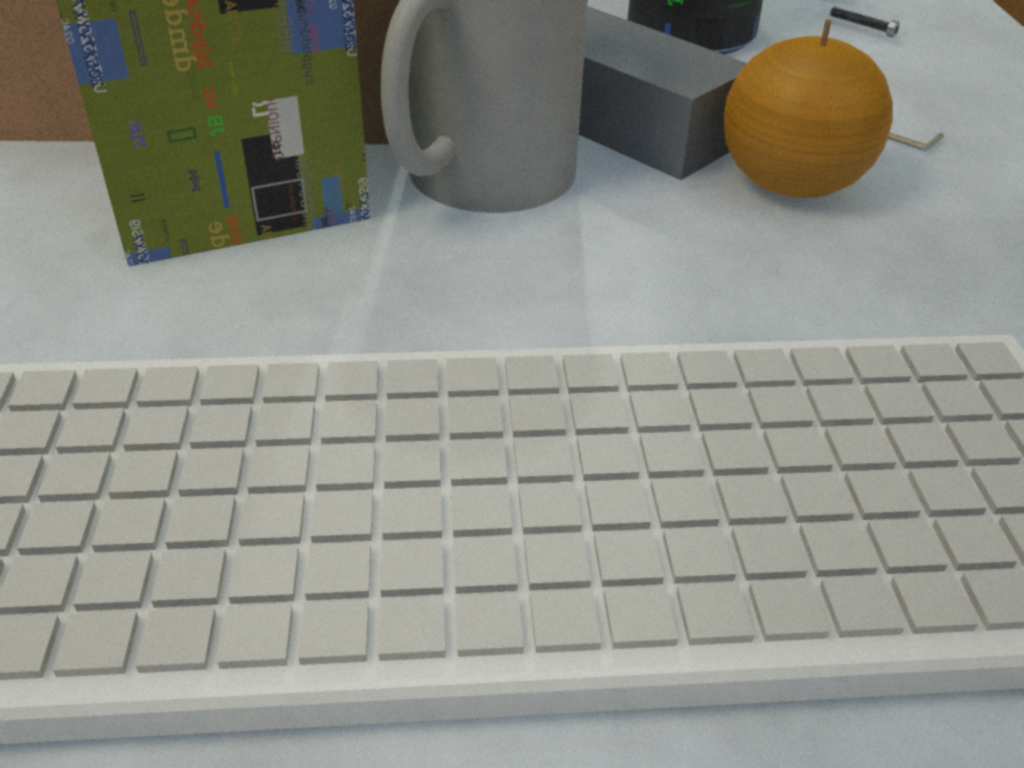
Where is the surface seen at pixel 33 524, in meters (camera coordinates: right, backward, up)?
(-0.128, -0.272, -0.038)

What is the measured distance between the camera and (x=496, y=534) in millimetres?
276

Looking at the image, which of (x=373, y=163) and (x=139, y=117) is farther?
(x=373, y=163)

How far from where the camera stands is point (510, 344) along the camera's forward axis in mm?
362

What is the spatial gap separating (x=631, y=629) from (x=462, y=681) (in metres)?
0.04

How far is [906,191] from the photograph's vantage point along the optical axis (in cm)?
45.1

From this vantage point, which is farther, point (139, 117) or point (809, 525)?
point (139, 117)

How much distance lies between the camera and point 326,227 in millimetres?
418

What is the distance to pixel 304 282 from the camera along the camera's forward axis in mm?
388

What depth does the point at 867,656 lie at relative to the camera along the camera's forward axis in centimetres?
24.9

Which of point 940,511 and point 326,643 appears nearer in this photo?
point 326,643

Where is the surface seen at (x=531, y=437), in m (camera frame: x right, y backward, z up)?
(0.006, -0.302, -0.016)

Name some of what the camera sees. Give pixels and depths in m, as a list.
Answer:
- bolt (866, 21): 0.589 m
- mug (485, 99): 0.397 m

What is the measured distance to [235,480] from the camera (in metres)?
0.29

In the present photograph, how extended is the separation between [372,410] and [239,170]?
0.437ft

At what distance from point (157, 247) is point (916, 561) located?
0.29 metres

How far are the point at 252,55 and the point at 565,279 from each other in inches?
5.52

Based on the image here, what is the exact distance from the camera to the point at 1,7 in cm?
42.9
